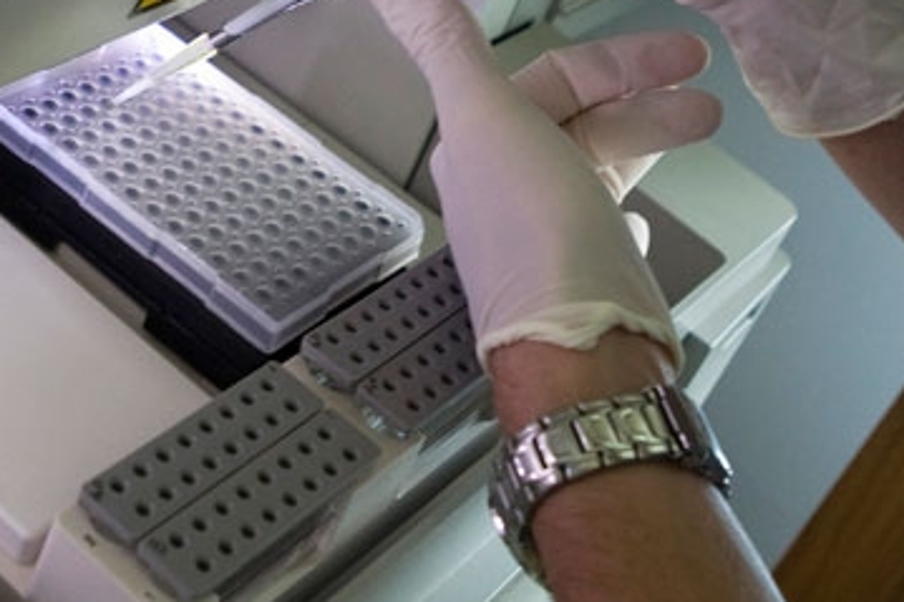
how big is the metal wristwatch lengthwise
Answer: ~0.067 m
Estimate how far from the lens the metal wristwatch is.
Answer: ~0.761 m
